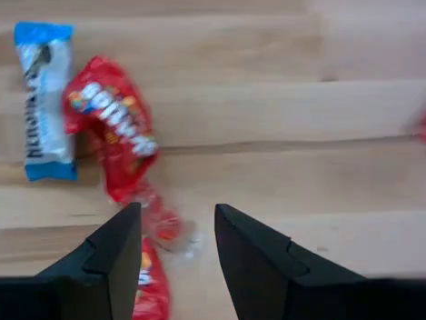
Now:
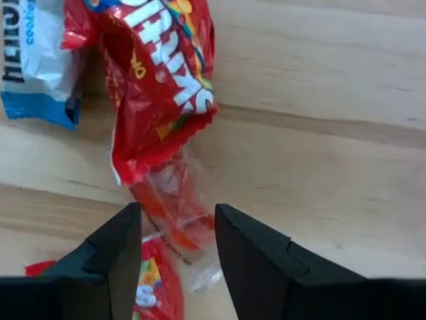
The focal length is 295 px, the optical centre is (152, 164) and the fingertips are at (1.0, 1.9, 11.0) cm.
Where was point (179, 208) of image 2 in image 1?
[153, 216]
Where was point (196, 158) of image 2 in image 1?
[160, 184]
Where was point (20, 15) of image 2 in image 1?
[38, 120]
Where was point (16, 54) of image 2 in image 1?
[36, 141]
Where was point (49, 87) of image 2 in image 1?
[59, 156]
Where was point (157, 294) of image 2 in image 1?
[150, 274]
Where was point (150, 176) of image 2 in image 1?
[131, 197]
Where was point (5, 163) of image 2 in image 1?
[29, 212]
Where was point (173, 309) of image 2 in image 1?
[163, 283]
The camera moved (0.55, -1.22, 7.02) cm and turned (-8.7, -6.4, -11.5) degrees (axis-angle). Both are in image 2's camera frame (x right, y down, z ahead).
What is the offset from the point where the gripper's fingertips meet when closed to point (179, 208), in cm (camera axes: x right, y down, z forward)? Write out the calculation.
Match in image 1: (153, 216)
Lens distortion: small
Without the rotation = (153, 216) rotated by (8.7, 6.4, 11.5) degrees = (180, 174)
Disparity in y = 174 - 208 = -34 px
Pixels from centre = 174 - 164 = 10 px
Depth = (focal length * move down - pixels from centre * move ahead) / disparity = (295 * (-1.22) - 10 * 7.02) / (-34) = (-359.9 - 70.2) / (-34) = -430.1 / (-34) = 12.7 cm
Right of the camera = (x - centre x) * depth / focal length = (179 - 152) * 12.7 / 295 = 1.2 cm
Down from the camera = (y - centre y) * depth / focal length = (208 - 164) * 12.7 / 295 = 1.9 cm
From the fingertips = (right, down, depth) - fingertips = (1.2, 1.9, 12.7) - (1.0, 1.9, 11.0) = (0.2, 0.0, 1.7) cm
Is that point where the fingertips would close? no
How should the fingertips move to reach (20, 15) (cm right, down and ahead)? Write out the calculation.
Match in image 1: (38, 120)
Lens distortion: small
Without the rotation = (38, 120) rotated by (8.7, 6.4, 11.5) degrees = (86, 56)
Disparity in x = 86 - 20 = 66 px
Pixels from centre = 86 - 152 = -66 px
Depth = (focal length * move right - pixels from centre * move ahead) / disparity = (295 * 0.55 - (-66) * 7.02) / 66 = (162.25 - (-463.32)) / 66 = 625.57 / 66 = 9.5 cm
Right of the camera = (x - centre x) * depth / focal length = (20 - 152) * 9.5 / 295 = -4.3 cm
Down from the camera = (y - centre y) * depth / focal length = (15 - 164) * 9.5 / 295 = -4.8 cm
From the fingertips = (right, down, depth) - fingertips = (-4.3, -4.8, 9.5) - (1.0, 1.9, 11.0) = (-5.3, -6.7, -1.5) cm
Is that point where the fingertips would close? no
